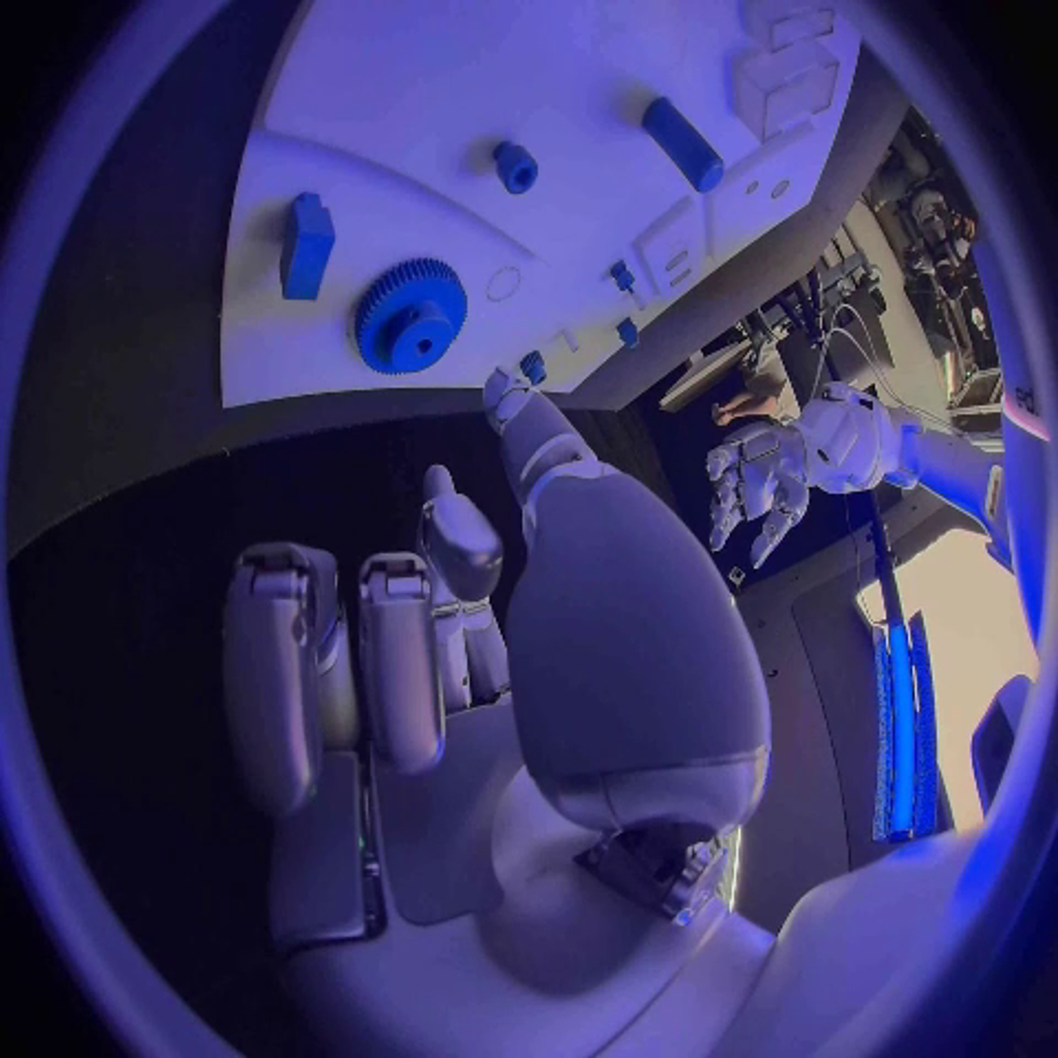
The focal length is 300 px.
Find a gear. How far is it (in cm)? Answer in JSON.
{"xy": [413, 316], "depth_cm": 12.1}
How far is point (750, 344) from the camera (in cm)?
114.9
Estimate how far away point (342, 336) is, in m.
0.122
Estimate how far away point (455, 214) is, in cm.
10.1
